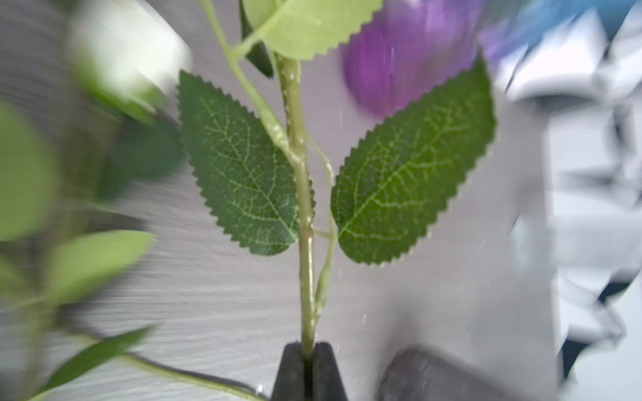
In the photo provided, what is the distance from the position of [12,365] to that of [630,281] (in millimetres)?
928

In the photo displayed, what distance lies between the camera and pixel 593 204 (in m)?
0.69

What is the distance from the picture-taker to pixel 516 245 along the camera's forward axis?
0.57 m

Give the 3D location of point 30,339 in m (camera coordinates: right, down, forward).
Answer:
(-0.155, 0.069, 0.147)

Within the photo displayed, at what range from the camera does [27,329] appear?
0.15 metres

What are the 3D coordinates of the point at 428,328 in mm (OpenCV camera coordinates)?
(133, 149, 372)

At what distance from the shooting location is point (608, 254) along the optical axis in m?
0.66

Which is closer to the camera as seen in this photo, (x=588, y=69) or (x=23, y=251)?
(x=23, y=251)

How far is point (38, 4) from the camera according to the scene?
159mm

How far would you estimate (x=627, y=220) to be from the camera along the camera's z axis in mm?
645

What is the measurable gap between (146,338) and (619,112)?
0.95m

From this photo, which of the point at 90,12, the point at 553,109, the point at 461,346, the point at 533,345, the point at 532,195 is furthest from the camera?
the point at 553,109

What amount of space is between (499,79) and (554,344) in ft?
1.74

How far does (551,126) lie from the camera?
76.7cm

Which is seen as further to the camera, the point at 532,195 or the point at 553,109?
the point at 553,109

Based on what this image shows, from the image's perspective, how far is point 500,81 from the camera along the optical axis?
609mm

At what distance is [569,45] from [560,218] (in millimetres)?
377

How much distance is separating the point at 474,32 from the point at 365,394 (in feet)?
1.06

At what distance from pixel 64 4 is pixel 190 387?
0.796 ft

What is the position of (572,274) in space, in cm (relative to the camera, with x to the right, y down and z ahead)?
(57.0, 15.8, 69.7)

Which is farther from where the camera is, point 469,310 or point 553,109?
point 553,109

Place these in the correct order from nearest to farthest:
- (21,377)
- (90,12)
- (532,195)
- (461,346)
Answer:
(21,377) < (90,12) < (461,346) < (532,195)

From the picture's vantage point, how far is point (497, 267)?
50.7cm
